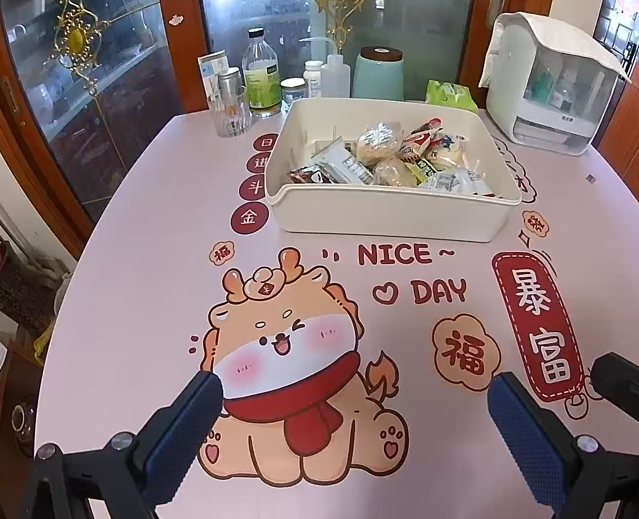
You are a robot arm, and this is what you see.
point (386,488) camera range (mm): 227
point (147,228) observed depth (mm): 450
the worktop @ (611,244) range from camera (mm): 384
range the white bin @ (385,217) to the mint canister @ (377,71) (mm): 374
